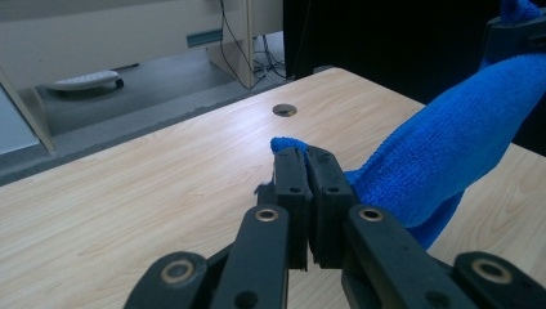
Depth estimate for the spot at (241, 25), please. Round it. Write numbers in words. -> one hundred fifty-nine centimetres
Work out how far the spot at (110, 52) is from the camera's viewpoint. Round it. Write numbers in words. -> one hundred twenty-eight centimetres
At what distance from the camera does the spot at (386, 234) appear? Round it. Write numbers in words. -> six centimetres
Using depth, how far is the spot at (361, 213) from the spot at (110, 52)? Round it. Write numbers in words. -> one hundred fifty-one centimetres
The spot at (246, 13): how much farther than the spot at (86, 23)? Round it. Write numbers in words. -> thirty-seven centimetres
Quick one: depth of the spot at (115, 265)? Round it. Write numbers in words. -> thirty-one centimetres
